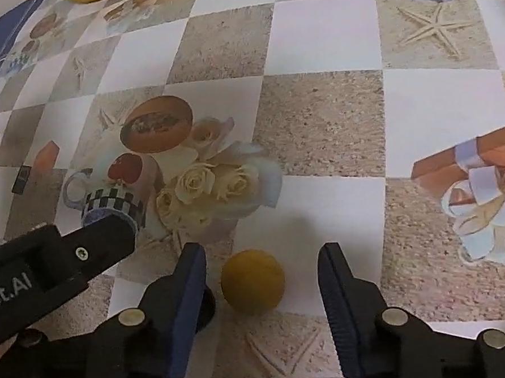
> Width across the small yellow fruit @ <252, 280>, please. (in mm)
26
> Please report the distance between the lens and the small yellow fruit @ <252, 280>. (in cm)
12.8
